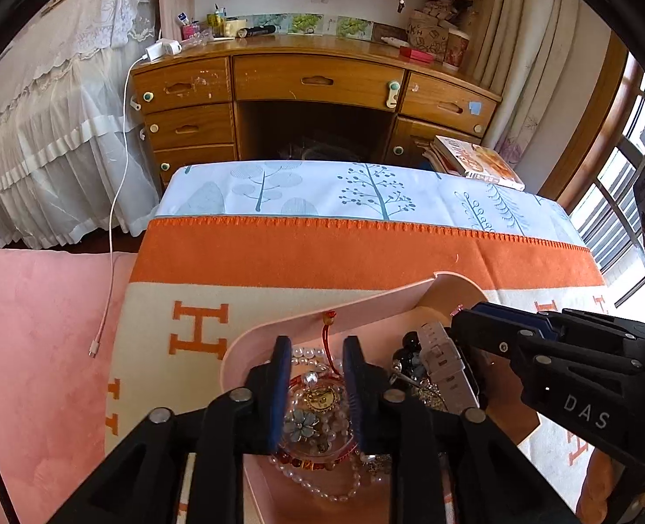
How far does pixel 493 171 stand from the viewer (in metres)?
0.579

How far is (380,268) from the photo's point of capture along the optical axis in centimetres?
22.6

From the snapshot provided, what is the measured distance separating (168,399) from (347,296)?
155 millimetres

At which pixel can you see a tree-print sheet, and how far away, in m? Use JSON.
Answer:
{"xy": [358, 195], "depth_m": 0.283}

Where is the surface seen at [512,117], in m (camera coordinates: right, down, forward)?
(0.652, -0.505, 0.648)

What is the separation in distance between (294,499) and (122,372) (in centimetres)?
15.2

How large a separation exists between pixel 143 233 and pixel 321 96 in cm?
89.3

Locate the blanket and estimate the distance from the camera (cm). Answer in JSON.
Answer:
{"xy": [358, 252], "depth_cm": 23.4}

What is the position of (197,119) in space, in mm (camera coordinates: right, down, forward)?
(-396, -468, 709)

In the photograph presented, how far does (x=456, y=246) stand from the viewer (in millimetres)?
252

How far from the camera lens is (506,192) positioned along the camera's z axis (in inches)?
13.51

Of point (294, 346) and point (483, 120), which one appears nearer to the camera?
point (294, 346)

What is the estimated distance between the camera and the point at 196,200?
0.844 feet

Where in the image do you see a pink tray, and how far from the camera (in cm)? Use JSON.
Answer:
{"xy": [358, 307], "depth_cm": 16.0}

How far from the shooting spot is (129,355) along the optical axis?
0.156 m

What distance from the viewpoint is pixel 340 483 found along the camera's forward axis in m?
0.125

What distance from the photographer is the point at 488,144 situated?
750 mm

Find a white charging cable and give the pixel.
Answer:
(110, 233)

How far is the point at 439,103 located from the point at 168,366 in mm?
906

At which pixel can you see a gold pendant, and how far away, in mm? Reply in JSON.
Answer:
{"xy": [321, 398], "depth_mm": 148}

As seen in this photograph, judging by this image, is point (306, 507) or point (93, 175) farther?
point (93, 175)

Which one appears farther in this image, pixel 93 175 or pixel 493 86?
pixel 93 175

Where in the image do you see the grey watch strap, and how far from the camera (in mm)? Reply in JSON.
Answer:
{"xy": [445, 361], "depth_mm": 125}
